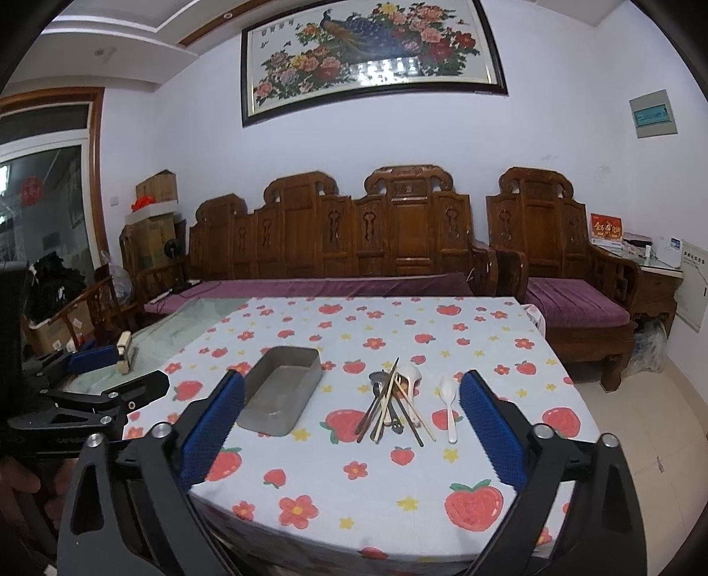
- How far away from the viewer does the point at 435,324 sit? (Unit: metres) Round it. Tell me briefly.
- Maybe 0.73 meters.
- Could you estimate how far the point at 333,500 is from the camera? (Unit: metres) Round it. Answer in a sentence.
- I'd say 0.29 meters.
- If I'm looking through this camera, how far away is the point at 216,324? (Unit: metres) Round it. Answer in a sentence.
- The camera is 0.86 meters from the point at 216,324.
